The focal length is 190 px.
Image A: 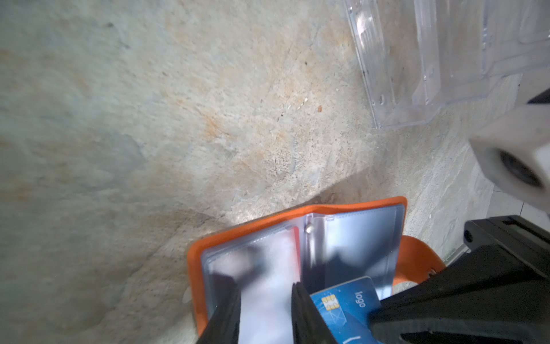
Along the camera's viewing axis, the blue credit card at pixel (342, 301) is 0.116 m out.
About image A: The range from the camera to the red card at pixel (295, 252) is 0.116 m.
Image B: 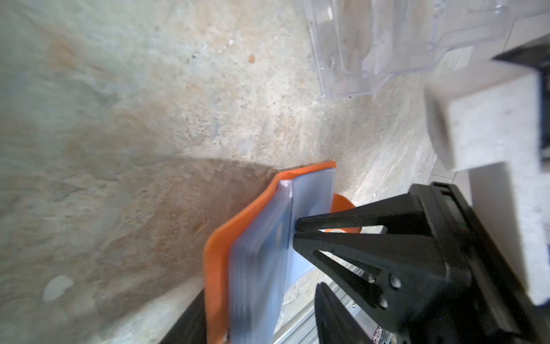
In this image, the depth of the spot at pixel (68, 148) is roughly 0.062 m.
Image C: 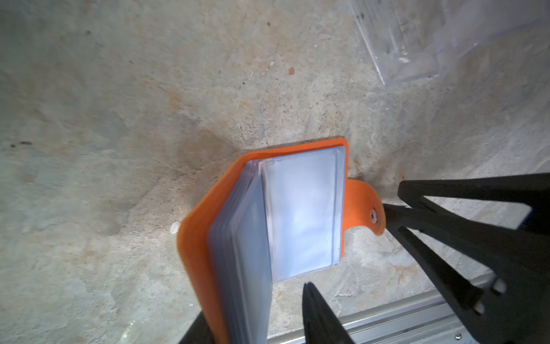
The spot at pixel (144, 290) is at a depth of 0.138 m.
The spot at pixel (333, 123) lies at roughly 0.130 m from the camera.
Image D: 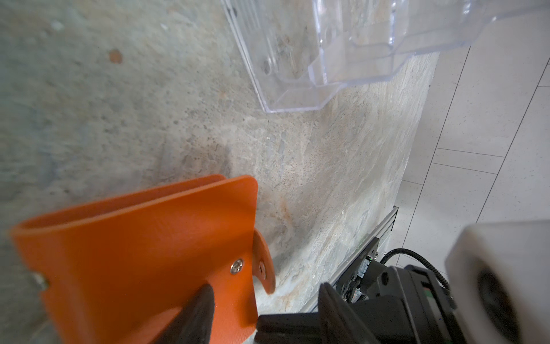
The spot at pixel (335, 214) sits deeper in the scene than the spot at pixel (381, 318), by 0.131 m.
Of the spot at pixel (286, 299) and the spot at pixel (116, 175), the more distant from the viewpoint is the spot at pixel (286, 299).
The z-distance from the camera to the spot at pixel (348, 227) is 0.285 m.
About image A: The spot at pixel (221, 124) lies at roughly 0.087 m from the camera.
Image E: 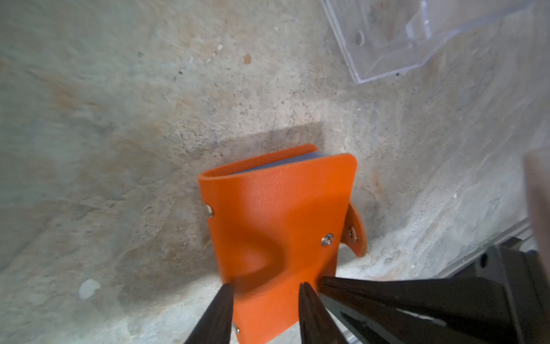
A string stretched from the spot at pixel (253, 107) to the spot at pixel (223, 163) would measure 0.029 m.
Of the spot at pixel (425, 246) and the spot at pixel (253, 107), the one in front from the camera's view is the spot at pixel (253, 107).
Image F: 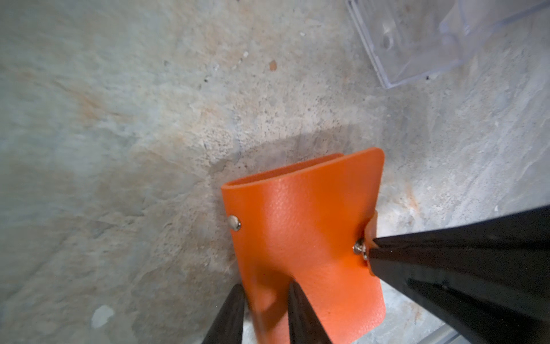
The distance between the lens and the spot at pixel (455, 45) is 0.121 m.
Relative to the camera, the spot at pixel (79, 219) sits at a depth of 0.068 m.
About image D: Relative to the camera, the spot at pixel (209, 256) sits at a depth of 0.086 m.
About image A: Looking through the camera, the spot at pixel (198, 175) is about 0.085 m away.
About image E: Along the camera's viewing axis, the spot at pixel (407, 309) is 0.096 m out.
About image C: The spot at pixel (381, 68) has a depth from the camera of 0.125 m.
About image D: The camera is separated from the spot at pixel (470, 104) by 0.465 m.
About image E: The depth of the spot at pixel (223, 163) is 0.094 m.
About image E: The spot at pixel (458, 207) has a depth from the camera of 0.217 m.
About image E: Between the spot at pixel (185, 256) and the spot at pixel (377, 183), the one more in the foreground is the spot at pixel (185, 256).
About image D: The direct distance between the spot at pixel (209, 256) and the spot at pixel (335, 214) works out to 0.180 m.
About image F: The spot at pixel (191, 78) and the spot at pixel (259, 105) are 0.028 m apart.
